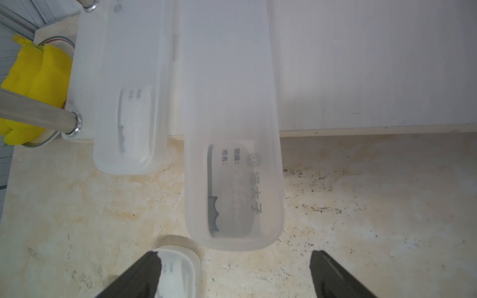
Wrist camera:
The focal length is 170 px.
Before grasping the outermost frosted case @ <232, 154>, what lateral and vertical alignment move is needed? -> Left: 3 mm, up: 36 mm.
What's the depth to the outermost frosted case @ <232, 154>? -> 121 mm.
